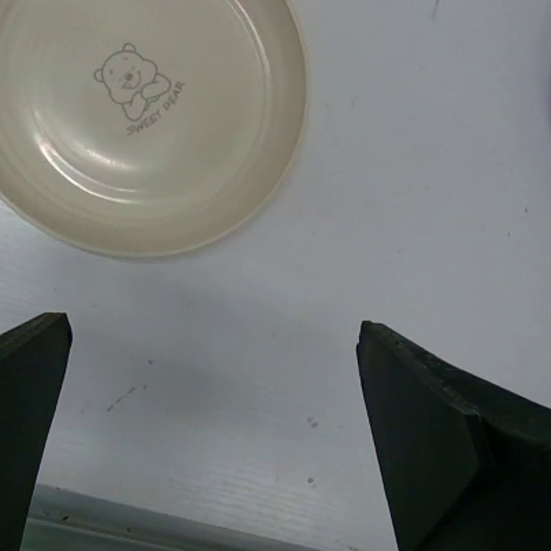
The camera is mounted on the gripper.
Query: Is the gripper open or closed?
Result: Open
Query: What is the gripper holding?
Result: The gripper isn't holding anything.
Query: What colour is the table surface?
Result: White
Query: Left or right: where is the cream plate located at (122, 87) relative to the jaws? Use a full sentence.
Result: With respect to the fingers, the cream plate located at (122, 87) is located on the left.
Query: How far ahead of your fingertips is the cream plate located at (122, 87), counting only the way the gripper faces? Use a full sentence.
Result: Counting only the direction the gripper points, the cream plate located at (122, 87) is ahead of the jaw tips by 0.197 m.
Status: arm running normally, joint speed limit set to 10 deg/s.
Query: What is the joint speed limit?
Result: 10 deg/s
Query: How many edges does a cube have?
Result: 12 edges
